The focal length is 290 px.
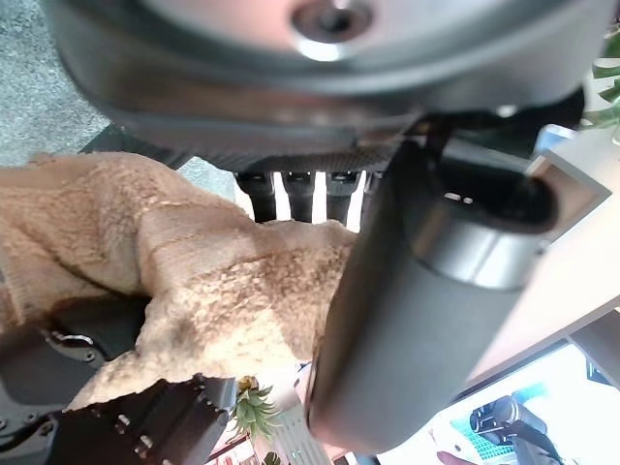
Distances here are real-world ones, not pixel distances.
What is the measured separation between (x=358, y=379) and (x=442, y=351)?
0.025 metres

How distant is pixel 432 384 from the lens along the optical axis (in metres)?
0.076

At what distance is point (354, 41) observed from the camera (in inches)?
1.74

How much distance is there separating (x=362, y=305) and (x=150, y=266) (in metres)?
0.095

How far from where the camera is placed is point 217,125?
0.053 metres

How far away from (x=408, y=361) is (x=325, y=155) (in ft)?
0.189

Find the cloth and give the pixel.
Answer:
(212, 282)

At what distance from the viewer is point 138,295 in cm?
13.6

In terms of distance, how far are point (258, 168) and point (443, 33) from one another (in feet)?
0.208

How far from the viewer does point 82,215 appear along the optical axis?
12.7 centimetres

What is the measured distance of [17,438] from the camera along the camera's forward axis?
0.111 metres

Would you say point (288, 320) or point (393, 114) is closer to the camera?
point (393, 114)

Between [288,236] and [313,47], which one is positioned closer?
[313,47]

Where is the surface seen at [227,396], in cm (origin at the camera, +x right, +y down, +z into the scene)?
(-5.8, 8.8, 17.3)

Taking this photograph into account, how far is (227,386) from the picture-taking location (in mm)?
168

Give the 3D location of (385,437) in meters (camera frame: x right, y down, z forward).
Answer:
(0.018, 0.060, 0.093)

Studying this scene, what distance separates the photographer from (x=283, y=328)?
0.105 m
